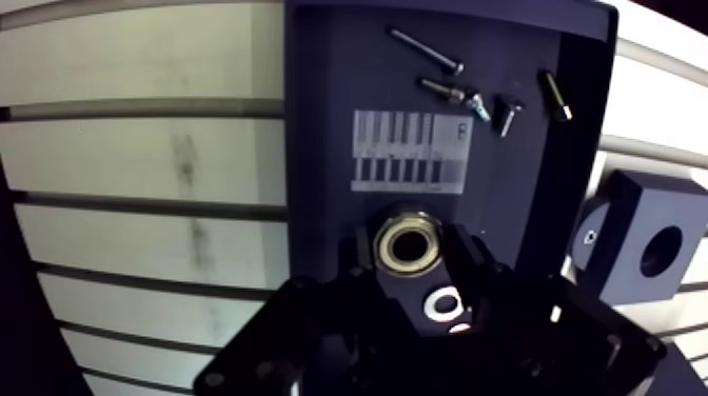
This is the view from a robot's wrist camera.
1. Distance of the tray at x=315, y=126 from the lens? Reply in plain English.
It's about 0.159m away.
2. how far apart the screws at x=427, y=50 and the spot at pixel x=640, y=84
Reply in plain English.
That's roughly 0.120m.
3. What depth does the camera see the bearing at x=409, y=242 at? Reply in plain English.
About 0.178m.
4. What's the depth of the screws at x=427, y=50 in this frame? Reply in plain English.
That's 0.144m.
